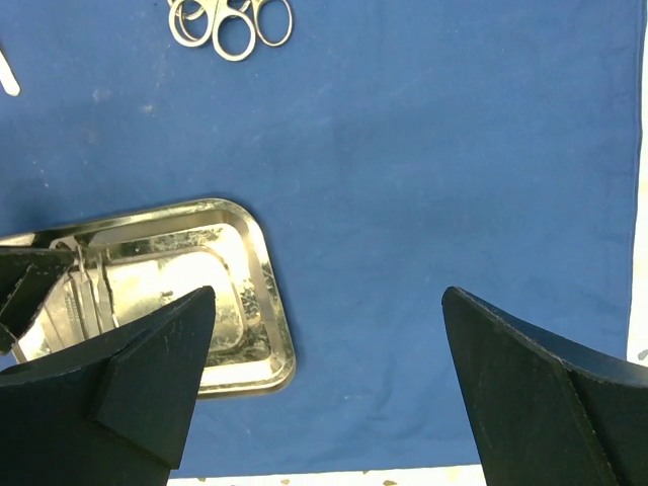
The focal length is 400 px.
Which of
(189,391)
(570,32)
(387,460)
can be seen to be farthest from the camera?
(387,460)

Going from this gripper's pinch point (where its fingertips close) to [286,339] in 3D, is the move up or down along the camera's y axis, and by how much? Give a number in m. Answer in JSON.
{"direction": "down", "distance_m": 0.053}

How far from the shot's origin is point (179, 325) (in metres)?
0.115

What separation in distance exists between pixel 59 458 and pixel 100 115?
266 mm

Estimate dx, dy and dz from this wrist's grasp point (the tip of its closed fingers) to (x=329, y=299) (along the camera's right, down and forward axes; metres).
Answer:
(0.000, 0.019, 0.149)

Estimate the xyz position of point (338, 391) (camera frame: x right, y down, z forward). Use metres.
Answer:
(0.005, 0.117, 0.327)

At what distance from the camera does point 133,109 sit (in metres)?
0.267

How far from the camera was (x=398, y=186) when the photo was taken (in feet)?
0.869

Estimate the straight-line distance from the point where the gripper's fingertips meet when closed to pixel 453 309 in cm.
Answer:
4.5

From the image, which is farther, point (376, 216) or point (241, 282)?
point (241, 282)

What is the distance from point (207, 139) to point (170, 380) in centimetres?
19.8

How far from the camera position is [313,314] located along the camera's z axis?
1.001 feet

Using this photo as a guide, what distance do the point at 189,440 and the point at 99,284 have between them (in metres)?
0.166

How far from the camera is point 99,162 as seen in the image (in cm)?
28.1

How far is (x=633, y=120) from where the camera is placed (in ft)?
0.784

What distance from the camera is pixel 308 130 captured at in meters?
0.259

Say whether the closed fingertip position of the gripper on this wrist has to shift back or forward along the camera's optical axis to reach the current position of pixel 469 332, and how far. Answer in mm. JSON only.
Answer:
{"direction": "back", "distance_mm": 27}

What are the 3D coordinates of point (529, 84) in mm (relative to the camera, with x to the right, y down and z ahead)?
(119, -99, 238)

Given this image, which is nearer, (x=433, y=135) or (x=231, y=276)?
(x=433, y=135)

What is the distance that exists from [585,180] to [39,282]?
1.229 feet

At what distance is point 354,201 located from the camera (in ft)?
0.890

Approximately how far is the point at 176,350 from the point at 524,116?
0.237 m

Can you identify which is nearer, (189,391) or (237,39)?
(189,391)

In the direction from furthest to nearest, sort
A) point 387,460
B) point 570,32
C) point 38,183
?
point 387,460, point 38,183, point 570,32

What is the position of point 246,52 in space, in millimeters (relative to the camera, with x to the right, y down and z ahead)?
(-53, -123, 247)

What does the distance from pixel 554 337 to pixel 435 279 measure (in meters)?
0.191

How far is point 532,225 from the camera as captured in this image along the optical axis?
26.4 cm
